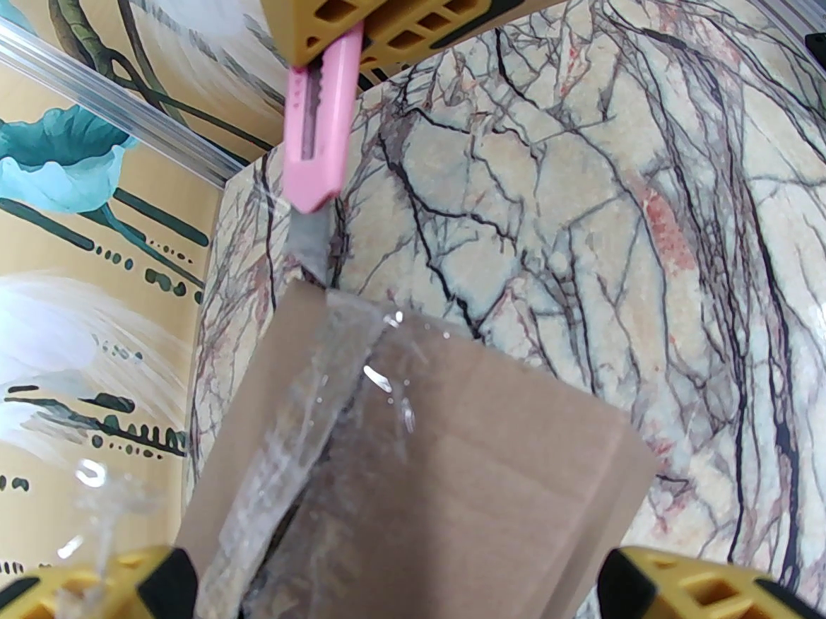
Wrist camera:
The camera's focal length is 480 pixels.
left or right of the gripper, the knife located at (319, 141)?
Left, as far as I can tell.
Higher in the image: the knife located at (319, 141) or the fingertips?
In the image, the knife located at (319, 141) appears higher than the fingertips.
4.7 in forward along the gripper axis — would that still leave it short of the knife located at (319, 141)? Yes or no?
no
